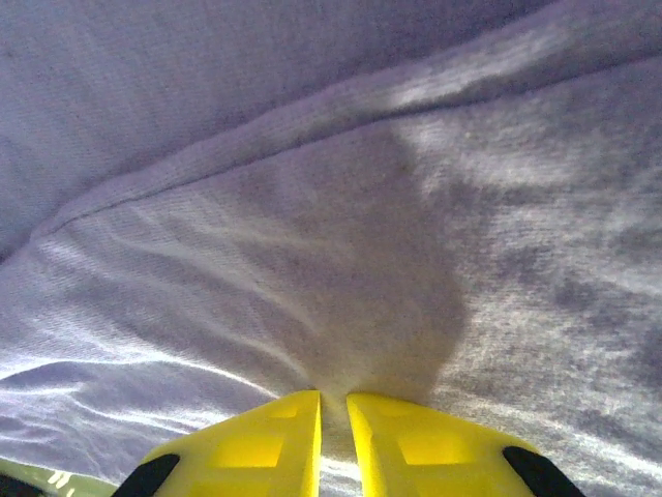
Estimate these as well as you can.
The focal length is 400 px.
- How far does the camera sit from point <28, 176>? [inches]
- 4 in
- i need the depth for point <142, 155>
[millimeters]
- 86 mm
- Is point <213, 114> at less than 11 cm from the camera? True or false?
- true
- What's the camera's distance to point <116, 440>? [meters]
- 0.15 m
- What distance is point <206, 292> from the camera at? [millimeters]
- 97 mm
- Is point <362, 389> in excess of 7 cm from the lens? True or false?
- true
